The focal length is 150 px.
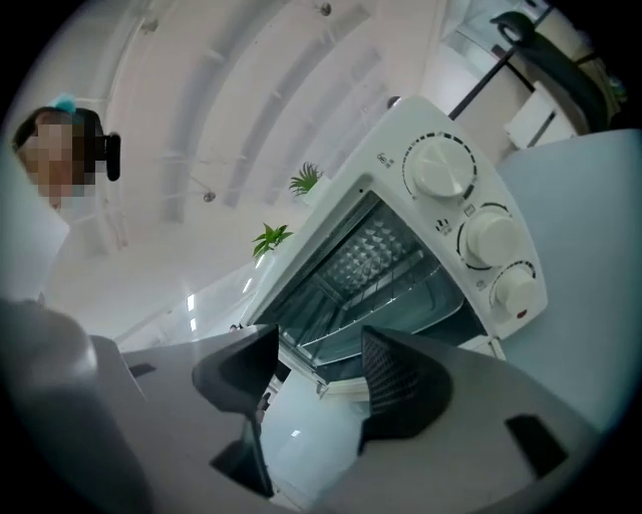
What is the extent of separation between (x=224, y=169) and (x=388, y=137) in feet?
11.276

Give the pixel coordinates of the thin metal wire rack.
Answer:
[341, 330]

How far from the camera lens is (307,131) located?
3.053m

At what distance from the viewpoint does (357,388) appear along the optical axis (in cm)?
21.6

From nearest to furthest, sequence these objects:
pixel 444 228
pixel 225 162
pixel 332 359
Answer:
1. pixel 444 228
2. pixel 332 359
3. pixel 225 162

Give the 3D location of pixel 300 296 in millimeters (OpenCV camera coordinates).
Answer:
(-58, 112, 392)

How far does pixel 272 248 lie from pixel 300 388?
1.449 ft

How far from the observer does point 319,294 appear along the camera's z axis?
0.438m

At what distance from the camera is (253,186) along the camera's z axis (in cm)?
329.9

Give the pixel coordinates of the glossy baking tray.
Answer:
(421,295)

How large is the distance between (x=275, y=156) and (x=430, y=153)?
395.4 centimetres

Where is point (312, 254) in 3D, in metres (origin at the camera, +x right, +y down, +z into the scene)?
(-0.010, 0.000, 0.157)

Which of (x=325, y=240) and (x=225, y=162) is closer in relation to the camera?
(x=325, y=240)

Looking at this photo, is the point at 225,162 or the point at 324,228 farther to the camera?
the point at 225,162

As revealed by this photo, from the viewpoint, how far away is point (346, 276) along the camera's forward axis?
0.434 m

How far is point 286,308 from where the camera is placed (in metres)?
0.343

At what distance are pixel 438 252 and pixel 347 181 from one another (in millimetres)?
91

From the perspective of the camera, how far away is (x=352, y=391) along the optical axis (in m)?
0.220

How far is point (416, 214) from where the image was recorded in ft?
0.318
